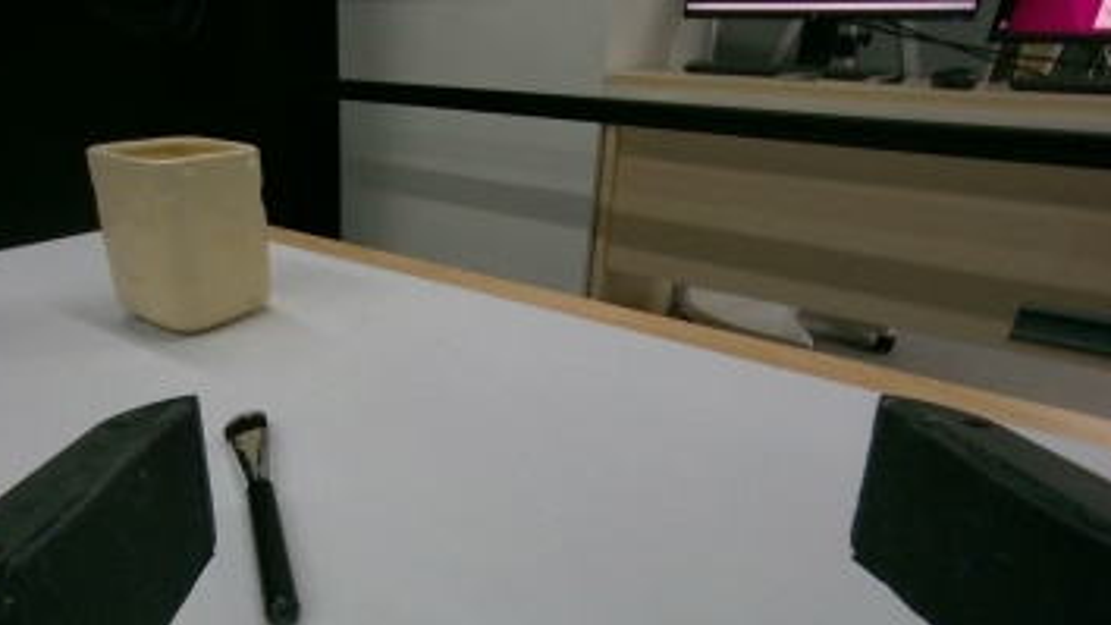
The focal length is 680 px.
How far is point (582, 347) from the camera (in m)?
0.439
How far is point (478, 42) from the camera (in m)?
1.547
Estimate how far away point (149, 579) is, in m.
0.076
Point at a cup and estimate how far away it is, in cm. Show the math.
Pixel: (180, 180)
Edges: (106, 242), (265, 225)
Size in the image = sqrt((265 - 106)^2 + (242 - 225)^2) = 160 px
Real size: about 9.7 cm
Distance from the camera = focal length * real size / size in the image = 680 * 9.7 / 160 = 41.2 cm
